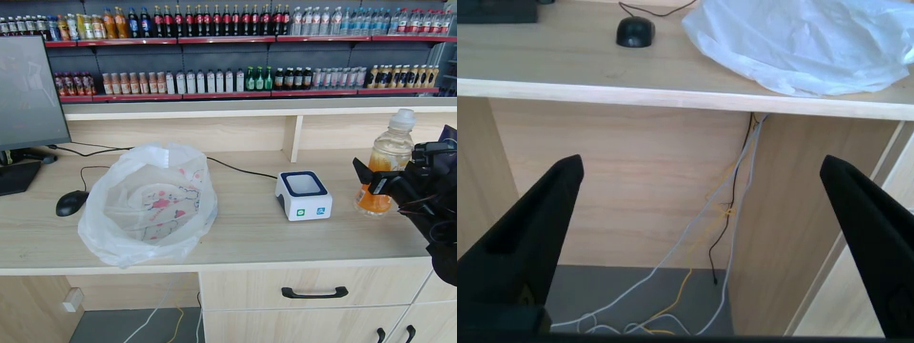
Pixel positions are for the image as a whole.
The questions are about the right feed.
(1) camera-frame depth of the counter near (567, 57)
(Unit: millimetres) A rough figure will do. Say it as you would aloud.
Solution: three hundred eighty-one millimetres
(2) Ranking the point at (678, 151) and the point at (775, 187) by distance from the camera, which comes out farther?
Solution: the point at (678, 151)
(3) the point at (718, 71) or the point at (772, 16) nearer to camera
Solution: the point at (772, 16)
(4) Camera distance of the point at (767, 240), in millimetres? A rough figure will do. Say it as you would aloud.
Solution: seven hundred sixty-seven millimetres
